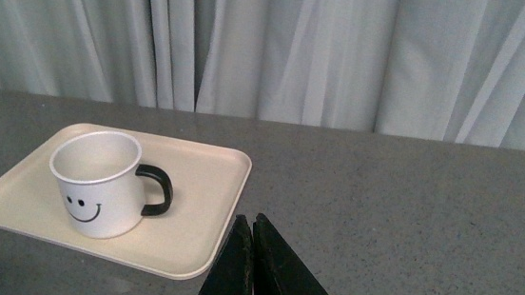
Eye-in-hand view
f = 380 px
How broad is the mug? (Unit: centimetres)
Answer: 9.1 centimetres
